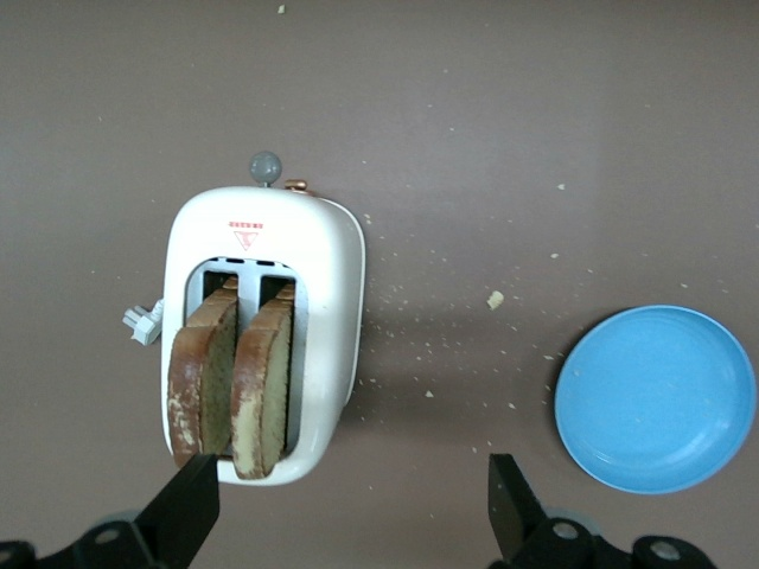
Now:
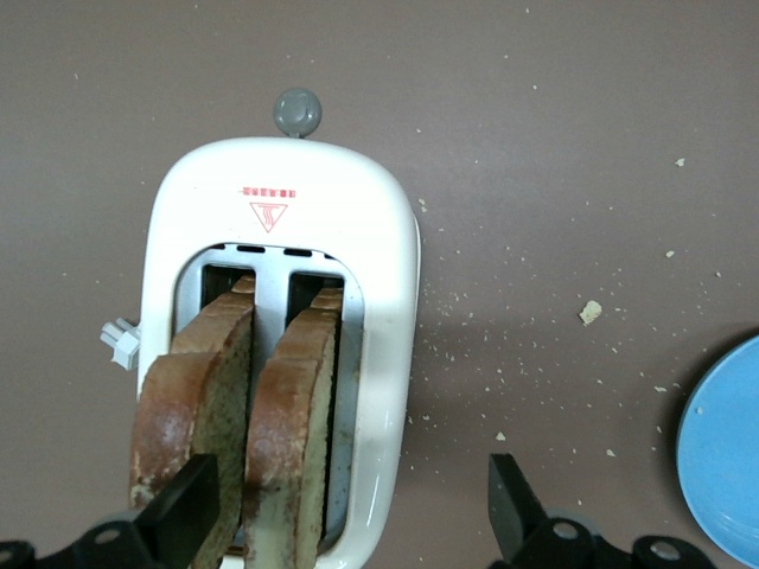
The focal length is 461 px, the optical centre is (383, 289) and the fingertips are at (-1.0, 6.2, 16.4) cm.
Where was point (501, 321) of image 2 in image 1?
[428, 307]
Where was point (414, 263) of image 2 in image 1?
[347, 267]
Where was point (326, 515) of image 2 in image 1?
[287, 435]
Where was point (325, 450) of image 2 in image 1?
[285, 391]
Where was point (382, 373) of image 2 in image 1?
[320, 340]
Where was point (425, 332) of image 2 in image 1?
[371, 315]
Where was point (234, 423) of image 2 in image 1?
[225, 372]
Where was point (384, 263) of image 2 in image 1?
[321, 270]
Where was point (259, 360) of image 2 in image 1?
[240, 332]
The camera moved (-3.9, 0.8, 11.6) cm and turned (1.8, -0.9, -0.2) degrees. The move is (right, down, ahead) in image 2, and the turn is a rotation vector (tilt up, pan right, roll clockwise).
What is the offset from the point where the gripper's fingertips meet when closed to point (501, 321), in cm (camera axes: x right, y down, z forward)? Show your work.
Match in image 1: (428, 307)
Lens distortion: small
With the camera's turn undone = (428, 307) rotated by (-1.8, 0.9, 0.2) degrees = (435, 322)
Disparity in x = 435 - 501 = -66 px
Pixels from centre = 435 - 383 = 52 px
Depth = (focal length · move right - pixels from centre · move ahead) / disparity = (461 · (-3.9) - 52 · 11.6) / (-66) = (-1797.9 - 603.2) / (-66) = -2401.1 / (-66) = 36.4 cm
Right of the camera = (x - centre x) · depth / focal length = (501 - 383) · 36.4 / 461 = 9.3 cm
Down from the camera = (y - centre y) · depth / focal length = (321 - 289) · 36.4 / 461 = 2.5 cm
Offset = (right, down, depth) - fingertips = (9.3, 2.5, 36.4) - (-1.0, 6.2, 16.4) = (10.3, -3.7, 20.0) cm
Would closing now pinch that exact spot? no
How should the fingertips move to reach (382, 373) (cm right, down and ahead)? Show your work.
Match in image 1: (320, 340)
Lens distortion: small
With the camera's turn undone = (320, 340) rotated by (-1.8, 0.9, 0.2) degrees = (327, 354)
Disparity in x = 327 - 382 = -55 px
Pixels from centre = 327 - 383 = -56 px
Depth = (focal length · move right - pixels from centre · move ahead) / disparity = (461 · (-3.9) - (-56) · 11.6) / (-55) = (-1797.9 - (-649.6)) / (-55) = -1148.3 / (-55) = 20.9 cm
Right of the camera = (x - centre x) · depth / focal length = (382 - 383) · 20.9 / 461 = 0.0 cm
Down from the camera = (y - centre y) · depth / focal length = (373 - 289) · 20.9 / 461 = 3.8 cm
Offset = (right, down, depth) - fingertips = (0.0, 3.8, 20.9) - (-1.0, 6.2, 16.4) = (1.0, -2.4, 4.5) cm
Would closing now pinch that exact spot? no
